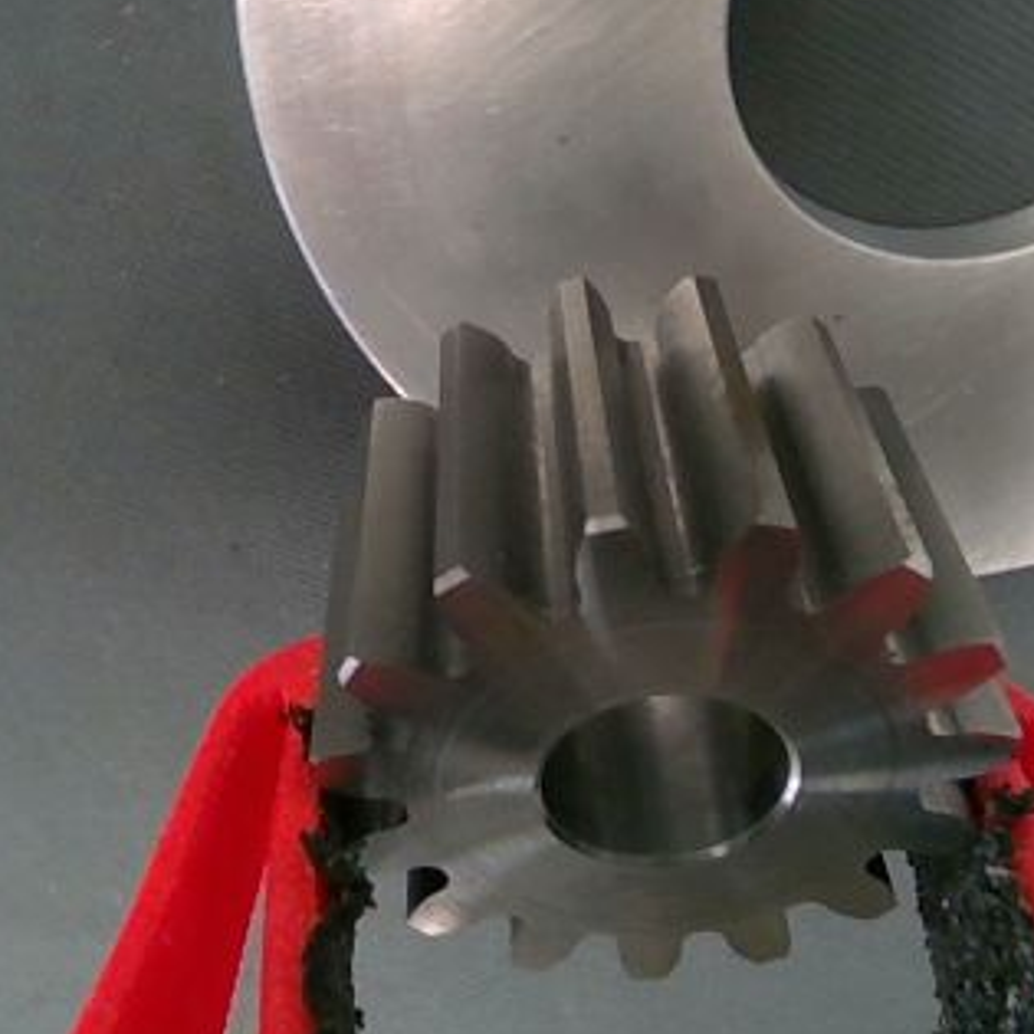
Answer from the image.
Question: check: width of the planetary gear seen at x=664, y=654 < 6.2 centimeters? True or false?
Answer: True.

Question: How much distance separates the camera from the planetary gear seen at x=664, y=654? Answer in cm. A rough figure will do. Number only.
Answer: 7

